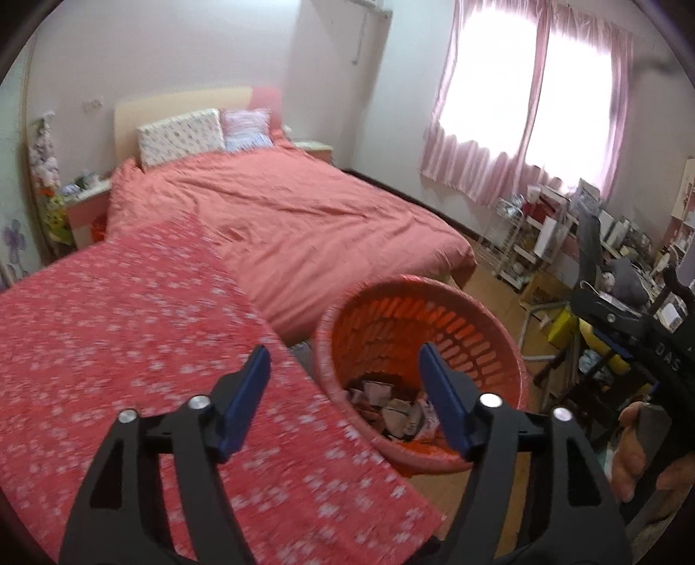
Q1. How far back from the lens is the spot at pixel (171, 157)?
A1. Looks like 1.40m.

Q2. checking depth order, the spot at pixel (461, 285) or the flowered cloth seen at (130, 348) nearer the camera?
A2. The flowered cloth seen at (130, 348) is the nearer one.

